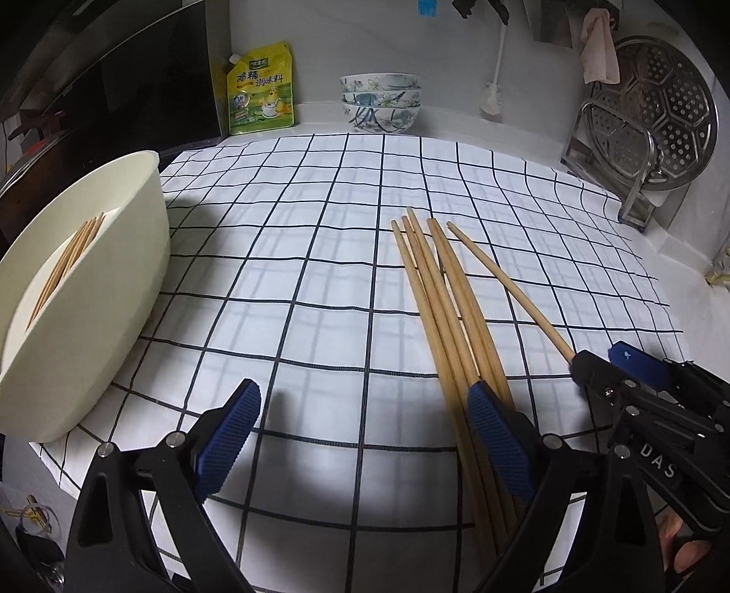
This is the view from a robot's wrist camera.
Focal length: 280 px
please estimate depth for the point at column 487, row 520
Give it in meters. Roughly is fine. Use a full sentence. Along the camera's viewing axis, the point at column 487, row 520 is 0.09 m out.
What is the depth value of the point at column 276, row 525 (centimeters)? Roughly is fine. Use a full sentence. From where the picture was taken, the point at column 276, row 525 is about 9 cm away.
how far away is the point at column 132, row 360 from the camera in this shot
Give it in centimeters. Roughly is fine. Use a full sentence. From the viewpoint of this photo, the point at column 132, row 360 is 13 cm away.
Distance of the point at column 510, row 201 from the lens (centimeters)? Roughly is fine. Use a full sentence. From the viewpoint of this photo, the point at column 510, row 201 is 26 cm away.
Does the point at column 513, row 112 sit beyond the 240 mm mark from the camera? yes
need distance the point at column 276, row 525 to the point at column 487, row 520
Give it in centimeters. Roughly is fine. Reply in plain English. Straight-line distance, the point at column 276, row 525 to the point at column 487, row 520: 9 cm.
